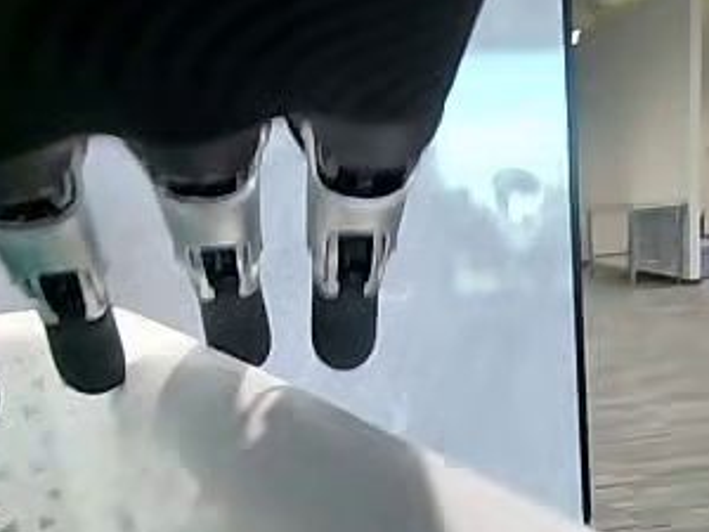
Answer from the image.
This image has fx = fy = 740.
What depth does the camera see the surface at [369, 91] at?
71 mm or so.
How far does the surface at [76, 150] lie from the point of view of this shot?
I'd say 93 mm.
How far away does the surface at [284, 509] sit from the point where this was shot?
The surface at [284, 509] sits about 107 mm away.
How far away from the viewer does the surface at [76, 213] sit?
The depth is 109 mm.
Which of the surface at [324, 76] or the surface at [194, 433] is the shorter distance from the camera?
the surface at [324, 76]
